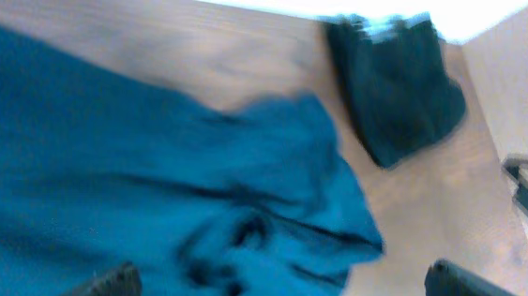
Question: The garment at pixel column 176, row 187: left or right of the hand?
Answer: left

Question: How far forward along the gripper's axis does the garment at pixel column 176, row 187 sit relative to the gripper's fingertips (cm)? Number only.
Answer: 21.7

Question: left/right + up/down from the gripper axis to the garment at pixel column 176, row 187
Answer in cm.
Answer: left: 11.8, then down: 9.2

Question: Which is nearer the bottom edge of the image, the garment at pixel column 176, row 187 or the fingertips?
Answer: the fingertips

